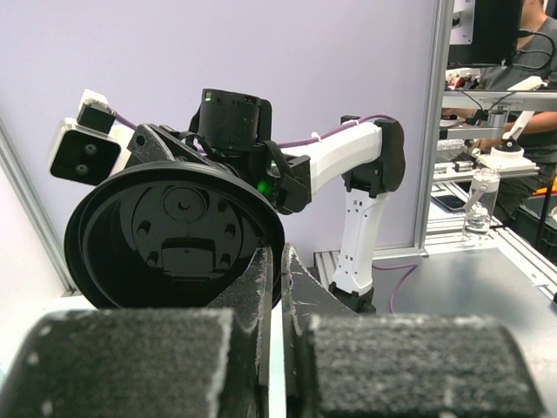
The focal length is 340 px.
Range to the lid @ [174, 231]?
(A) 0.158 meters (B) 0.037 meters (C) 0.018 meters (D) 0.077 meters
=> (A) 0.158 meters
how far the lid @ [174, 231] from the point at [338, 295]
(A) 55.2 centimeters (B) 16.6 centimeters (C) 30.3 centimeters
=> (A) 55.2 centimeters
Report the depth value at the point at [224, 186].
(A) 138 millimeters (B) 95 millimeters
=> (A) 138 millimeters
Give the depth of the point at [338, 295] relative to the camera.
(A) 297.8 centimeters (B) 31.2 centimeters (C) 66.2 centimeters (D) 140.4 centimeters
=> (C) 66.2 centimeters
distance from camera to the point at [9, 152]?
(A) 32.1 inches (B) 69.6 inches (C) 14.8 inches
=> (A) 32.1 inches
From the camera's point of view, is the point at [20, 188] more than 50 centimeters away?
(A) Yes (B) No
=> (A) Yes
